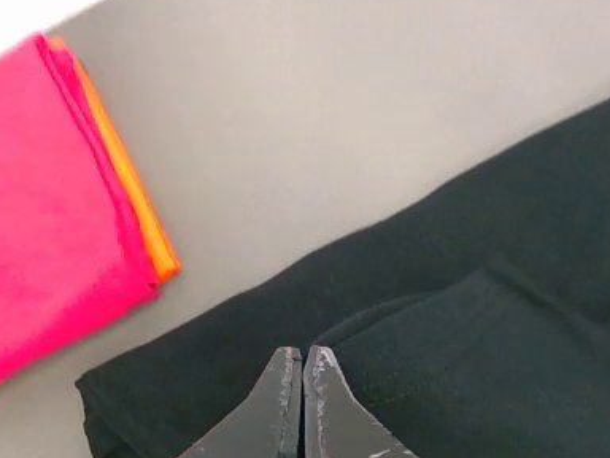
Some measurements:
- Camera distance of the point at column 181, row 45?
- The camera is 448 millimeters from the point at column 181, row 45.
- Which is nearer in depth, the point at column 532, row 415 or the point at column 258, row 293?
- It's the point at column 532, row 415.
- Measured from the camera, is the point at column 534, row 271 farther than the point at column 0, row 210?
- No
- How far off is the point at column 362, row 121 from whoever took this picture?
- 394 millimeters or so.
- Could you estimate how far the point at column 313, row 212 is from the camera?
- Roughly 378 millimeters from the viewpoint.
- What is the direct line distance between the point at column 181, row 45 and the point at column 258, row 293?
- roughly 198 millimeters
